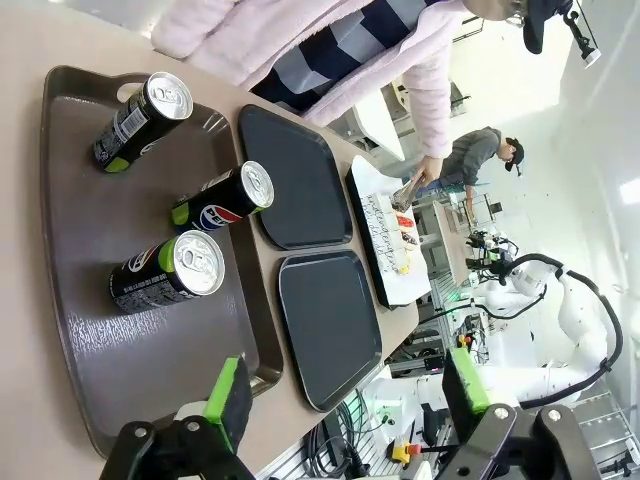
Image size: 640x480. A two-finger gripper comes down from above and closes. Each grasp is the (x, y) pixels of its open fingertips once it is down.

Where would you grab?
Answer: [[163, 229], [193, 311]]

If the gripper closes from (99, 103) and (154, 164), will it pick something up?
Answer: No

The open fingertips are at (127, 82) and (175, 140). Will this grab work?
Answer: Yes

